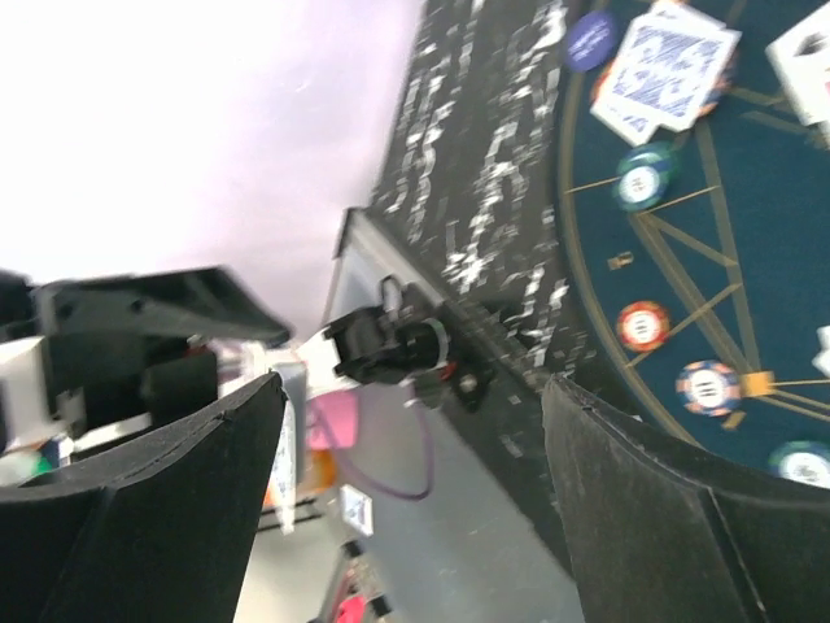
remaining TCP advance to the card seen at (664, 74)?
11.7 in
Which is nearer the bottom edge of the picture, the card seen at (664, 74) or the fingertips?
The fingertips
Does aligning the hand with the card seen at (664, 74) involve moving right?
Yes
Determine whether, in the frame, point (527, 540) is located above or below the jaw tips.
Below
